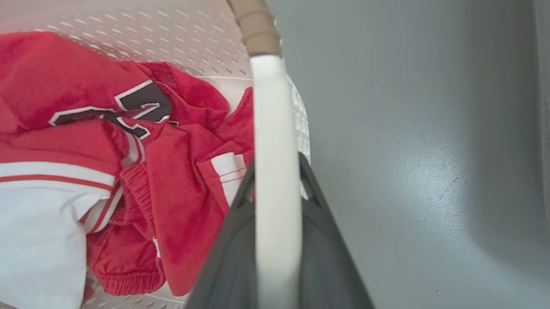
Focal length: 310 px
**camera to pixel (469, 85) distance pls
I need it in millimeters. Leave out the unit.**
222

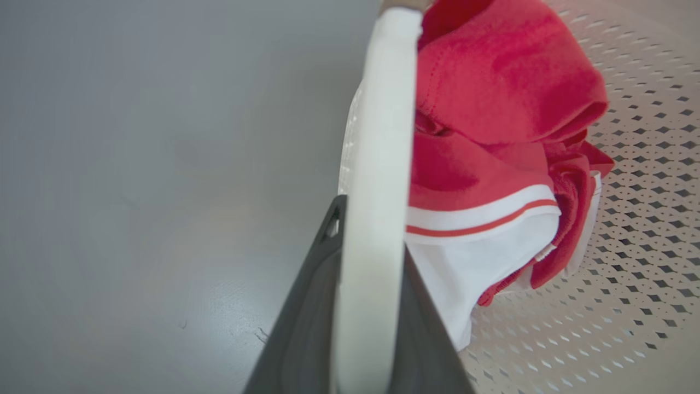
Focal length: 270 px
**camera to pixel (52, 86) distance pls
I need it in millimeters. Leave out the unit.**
181

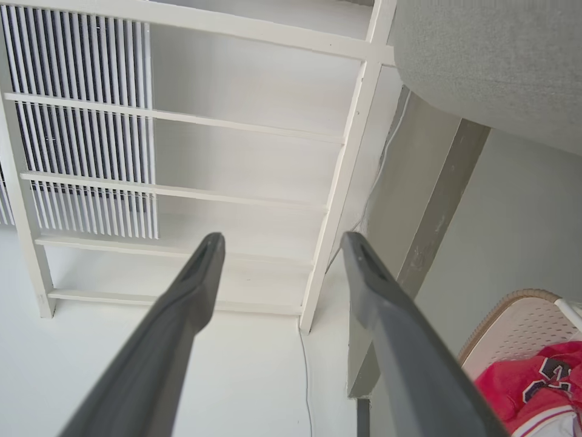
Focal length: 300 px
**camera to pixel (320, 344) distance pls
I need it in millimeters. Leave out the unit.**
1033

